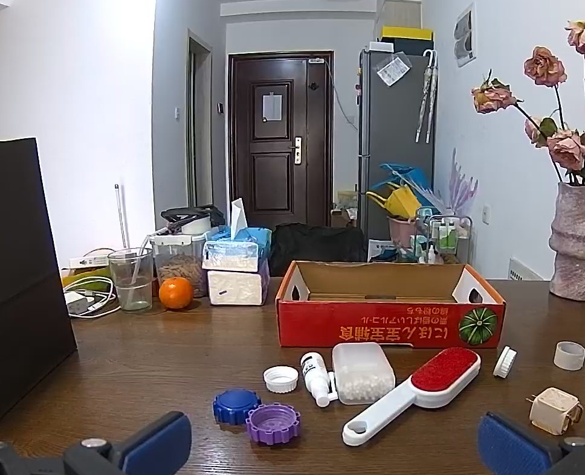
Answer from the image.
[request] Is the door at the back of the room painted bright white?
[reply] No, the door at the back is dark brown.
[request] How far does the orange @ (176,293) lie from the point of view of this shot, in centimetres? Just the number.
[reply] 79.1
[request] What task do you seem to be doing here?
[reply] Possibly putting tabletop items into a box
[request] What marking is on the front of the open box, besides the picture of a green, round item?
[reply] Upside-down Asian-language writing
